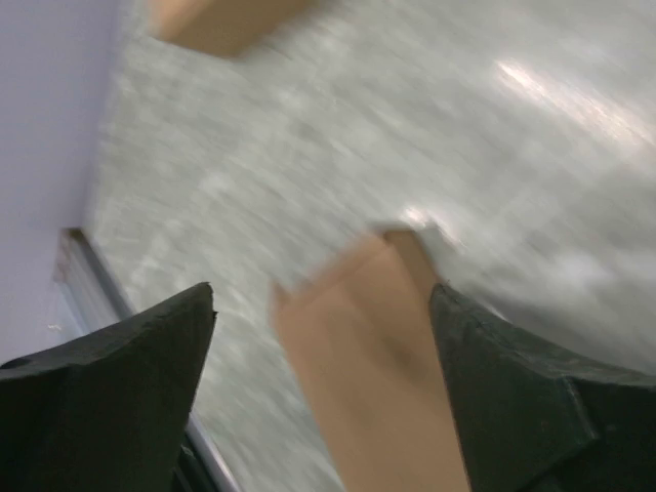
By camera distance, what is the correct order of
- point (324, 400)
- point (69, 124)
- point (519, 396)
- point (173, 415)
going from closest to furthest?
point (519, 396) → point (173, 415) → point (324, 400) → point (69, 124)

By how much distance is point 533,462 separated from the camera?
0.07m

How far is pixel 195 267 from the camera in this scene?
302 millimetres

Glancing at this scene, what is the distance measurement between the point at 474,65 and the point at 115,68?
0.34m

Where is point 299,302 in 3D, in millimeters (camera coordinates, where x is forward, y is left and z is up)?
(188, 16, -27)

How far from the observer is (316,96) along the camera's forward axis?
0.689 feet

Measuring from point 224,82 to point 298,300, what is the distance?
158 mm

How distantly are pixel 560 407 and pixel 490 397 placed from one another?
0.101 ft

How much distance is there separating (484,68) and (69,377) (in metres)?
0.16

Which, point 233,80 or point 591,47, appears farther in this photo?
point 233,80

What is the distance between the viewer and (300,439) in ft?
0.80

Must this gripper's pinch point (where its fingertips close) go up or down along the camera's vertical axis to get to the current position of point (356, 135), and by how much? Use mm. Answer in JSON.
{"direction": "up", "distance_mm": 71}

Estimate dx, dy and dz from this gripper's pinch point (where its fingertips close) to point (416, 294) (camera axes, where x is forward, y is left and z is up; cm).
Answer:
(0.3, -3.6, -0.1)

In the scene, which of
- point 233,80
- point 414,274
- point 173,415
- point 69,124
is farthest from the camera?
point 69,124

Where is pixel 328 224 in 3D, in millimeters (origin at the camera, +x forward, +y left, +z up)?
(213, 4, 10)

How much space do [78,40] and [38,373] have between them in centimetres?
39.3

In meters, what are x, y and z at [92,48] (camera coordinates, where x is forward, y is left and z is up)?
(0.364, 0.221, 0.178)

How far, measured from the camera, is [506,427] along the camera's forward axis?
8.5cm

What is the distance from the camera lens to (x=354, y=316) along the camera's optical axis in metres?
0.17

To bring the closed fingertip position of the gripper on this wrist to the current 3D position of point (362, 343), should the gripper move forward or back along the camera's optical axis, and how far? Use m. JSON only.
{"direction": "forward", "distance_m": 0.022}

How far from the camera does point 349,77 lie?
195 millimetres

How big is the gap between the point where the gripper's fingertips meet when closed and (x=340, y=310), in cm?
2.8

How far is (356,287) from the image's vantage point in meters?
0.17

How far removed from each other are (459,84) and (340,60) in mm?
65

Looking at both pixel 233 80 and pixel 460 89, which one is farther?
pixel 233 80

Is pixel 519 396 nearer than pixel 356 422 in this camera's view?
Yes

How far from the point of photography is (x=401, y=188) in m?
0.18
